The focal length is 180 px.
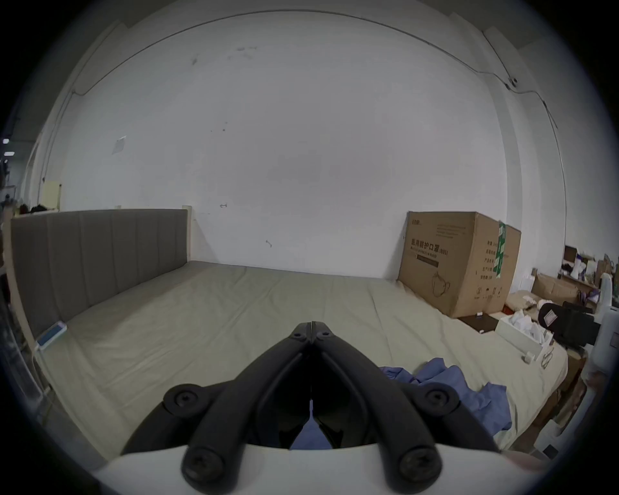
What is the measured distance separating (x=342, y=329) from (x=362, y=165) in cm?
100.9

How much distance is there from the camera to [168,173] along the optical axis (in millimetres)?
1044

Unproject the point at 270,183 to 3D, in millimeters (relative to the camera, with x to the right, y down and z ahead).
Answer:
(-252, -414, 1102)

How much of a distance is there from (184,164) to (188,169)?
0.06 m

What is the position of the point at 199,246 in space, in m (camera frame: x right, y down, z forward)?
(-0.773, -0.016, 1.143)

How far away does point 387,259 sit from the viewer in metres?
1.22

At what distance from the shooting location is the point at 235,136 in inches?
40.82

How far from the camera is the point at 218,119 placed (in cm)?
100.4

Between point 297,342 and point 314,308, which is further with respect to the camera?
point 314,308

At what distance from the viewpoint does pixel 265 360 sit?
71mm

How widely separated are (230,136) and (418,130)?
4.560 feet

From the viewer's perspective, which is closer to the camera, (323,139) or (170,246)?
(170,246)

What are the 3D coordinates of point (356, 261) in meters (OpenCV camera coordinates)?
(0.314, 0.091, 1.206)

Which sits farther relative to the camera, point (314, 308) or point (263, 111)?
point (263, 111)

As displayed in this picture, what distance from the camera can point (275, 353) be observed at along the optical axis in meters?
0.08

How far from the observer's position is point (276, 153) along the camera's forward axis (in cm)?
107.1

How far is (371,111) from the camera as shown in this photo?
1.04m

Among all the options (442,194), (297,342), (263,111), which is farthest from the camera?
(442,194)

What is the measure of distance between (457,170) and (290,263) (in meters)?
1.54

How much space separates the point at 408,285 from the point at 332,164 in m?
0.93

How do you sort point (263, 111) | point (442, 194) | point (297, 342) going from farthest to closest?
point (442, 194) > point (263, 111) > point (297, 342)

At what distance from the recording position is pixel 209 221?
1122 mm

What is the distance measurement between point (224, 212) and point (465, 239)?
4.473 ft
